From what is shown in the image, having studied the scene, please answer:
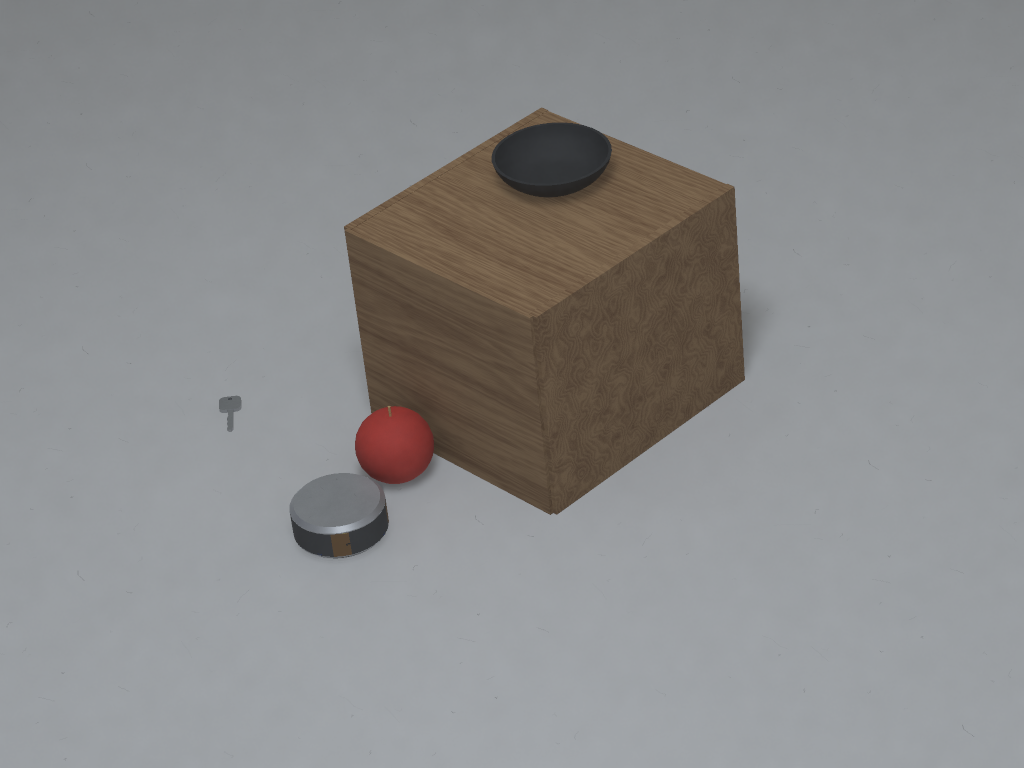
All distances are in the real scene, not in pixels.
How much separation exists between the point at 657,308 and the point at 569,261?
10.4 cm

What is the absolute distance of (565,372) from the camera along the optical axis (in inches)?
97.51

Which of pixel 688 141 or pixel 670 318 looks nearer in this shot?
pixel 670 318

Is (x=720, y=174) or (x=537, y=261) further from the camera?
(x=720, y=174)

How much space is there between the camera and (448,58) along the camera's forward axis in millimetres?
3231

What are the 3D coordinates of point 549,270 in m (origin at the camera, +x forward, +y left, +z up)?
(2.477, -0.032, 0.098)

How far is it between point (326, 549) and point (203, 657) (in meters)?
0.15

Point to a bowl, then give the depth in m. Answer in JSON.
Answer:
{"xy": [552, 158], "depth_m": 2.617}

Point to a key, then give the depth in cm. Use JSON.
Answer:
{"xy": [230, 408], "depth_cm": 271.3}

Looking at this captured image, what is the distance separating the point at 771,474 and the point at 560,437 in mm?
200

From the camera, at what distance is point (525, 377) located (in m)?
2.47

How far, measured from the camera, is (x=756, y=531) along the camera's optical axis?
2.50 m

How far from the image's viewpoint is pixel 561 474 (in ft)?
8.29

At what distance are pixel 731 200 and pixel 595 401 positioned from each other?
0.22m

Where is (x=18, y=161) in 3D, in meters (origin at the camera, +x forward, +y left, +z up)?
(3.131, 0.536, 0.242)

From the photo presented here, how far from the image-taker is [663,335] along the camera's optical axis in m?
2.56

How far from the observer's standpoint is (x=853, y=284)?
2793 millimetres

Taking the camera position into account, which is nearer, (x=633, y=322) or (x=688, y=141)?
(x=633, y=322)

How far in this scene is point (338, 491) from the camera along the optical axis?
8.336 feet
